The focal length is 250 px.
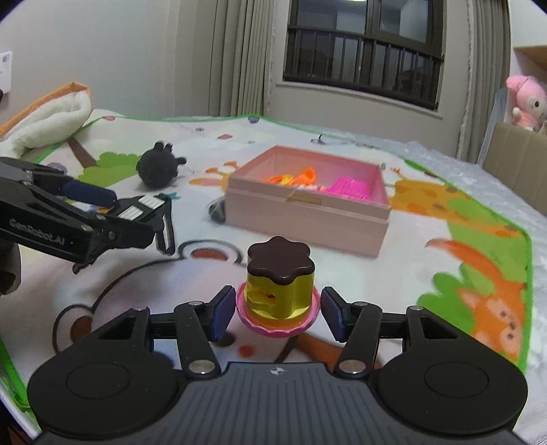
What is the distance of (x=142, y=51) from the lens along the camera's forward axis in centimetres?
97.2

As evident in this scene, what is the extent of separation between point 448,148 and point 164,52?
2327mm

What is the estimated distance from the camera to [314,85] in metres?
1.88

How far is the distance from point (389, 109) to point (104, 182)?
2.13 metres

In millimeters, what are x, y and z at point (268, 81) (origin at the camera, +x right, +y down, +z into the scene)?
(-80, -1229, 1842)

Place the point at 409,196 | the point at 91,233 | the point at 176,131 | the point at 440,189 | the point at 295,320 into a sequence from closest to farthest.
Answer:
the point at 91,233, the point at 295,320, the point at 409,196, the point at 440,189, the point at 176,131

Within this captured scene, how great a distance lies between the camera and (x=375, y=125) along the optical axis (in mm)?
1924

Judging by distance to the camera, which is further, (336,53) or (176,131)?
(336,53)

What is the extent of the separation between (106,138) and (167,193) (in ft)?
1.16

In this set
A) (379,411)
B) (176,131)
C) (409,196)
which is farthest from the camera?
(176,131)

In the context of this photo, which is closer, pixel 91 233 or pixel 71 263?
pixel 91 233

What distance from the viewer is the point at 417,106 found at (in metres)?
1.76

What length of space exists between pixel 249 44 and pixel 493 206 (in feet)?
6.68

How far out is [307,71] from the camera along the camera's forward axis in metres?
1.88

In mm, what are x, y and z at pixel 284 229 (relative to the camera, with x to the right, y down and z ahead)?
(8, -2, 308)

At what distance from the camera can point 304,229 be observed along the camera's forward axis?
0.30m

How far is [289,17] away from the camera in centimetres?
160.3

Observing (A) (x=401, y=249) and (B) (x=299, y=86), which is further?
(B) (x=299, y=86)

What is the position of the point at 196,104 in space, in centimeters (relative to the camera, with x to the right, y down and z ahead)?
(-65.2, -101.9, 179.7)

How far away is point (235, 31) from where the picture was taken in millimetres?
1638

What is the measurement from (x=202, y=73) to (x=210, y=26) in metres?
0.45

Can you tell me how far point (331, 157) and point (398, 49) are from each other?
2.07m

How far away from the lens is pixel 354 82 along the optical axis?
1.85 metres
